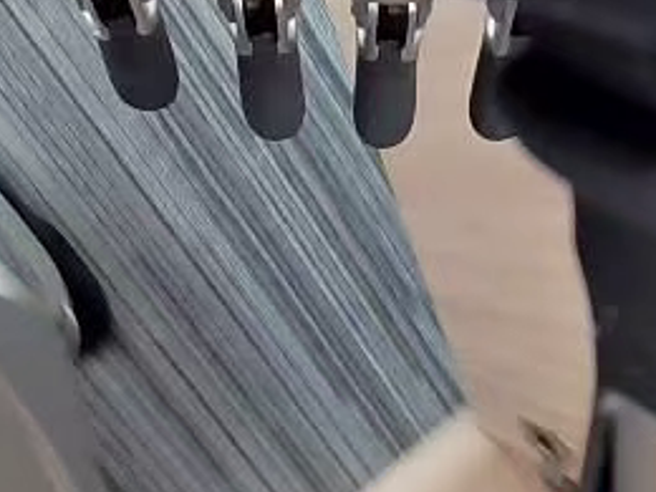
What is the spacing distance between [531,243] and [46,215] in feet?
1.158

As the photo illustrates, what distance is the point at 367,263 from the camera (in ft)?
2.193

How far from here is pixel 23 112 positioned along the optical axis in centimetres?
56.8

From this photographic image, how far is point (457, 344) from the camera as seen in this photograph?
24.71 inches

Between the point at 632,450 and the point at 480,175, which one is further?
the point at 480,175

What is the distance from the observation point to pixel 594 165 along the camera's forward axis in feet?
0.166

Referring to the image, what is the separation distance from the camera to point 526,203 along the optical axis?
1.452ft

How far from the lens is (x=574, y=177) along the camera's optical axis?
54mm

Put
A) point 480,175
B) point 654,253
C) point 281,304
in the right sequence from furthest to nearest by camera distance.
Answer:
point 281,304, point 480,175, point 654,253

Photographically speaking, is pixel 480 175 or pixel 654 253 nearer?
pixel 654 253

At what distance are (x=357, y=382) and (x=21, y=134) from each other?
33.6 cm

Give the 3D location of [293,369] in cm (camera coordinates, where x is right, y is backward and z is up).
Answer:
(-2.7, -65.1, -10.6)

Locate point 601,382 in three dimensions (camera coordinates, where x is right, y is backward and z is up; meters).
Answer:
(0.022, -0.060, -0.011)

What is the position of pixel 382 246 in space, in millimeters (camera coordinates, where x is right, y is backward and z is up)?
(50, -672, 0)

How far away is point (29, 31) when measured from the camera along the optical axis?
567mm

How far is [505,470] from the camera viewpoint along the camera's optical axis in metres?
0.652

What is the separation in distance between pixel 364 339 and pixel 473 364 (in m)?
0.103

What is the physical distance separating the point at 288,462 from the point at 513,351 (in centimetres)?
23.2

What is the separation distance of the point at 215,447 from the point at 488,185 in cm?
32.3

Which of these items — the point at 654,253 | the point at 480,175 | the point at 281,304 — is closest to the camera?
the point at 654,253

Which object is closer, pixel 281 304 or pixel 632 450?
pixel 632 450

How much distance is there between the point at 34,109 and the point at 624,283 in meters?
0.577

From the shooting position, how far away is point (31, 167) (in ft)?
1.877
